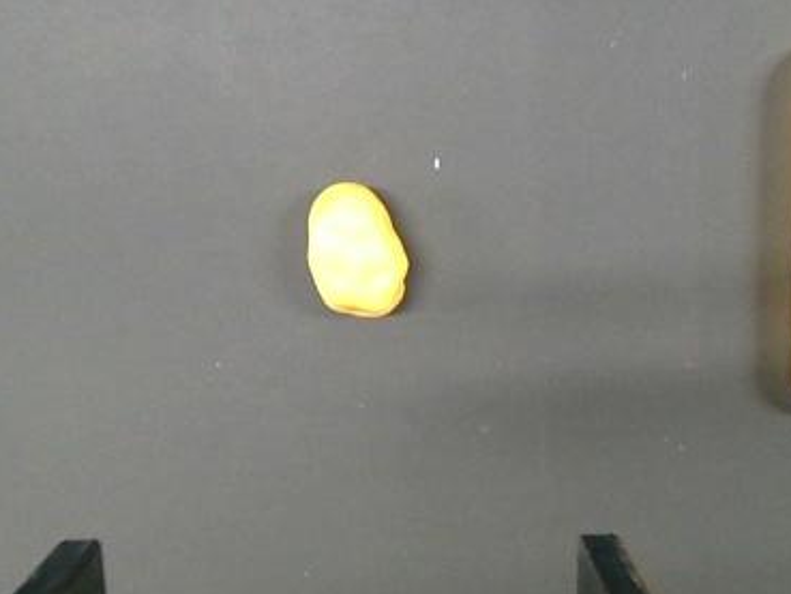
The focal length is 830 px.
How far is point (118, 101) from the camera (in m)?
0.58
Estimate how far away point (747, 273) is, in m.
0.59
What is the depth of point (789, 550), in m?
0.64
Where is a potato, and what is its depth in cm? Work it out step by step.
Pixel: (356, 251)
Edge pixels: (359, 183), (359, 316)
Size in pixels = 316 - 183 = 133 px
True size: about 9.2 cm
Distance from the camera = focal length * true size / size in pixels = 830 * 9.2 / 133 = 57.4 cm
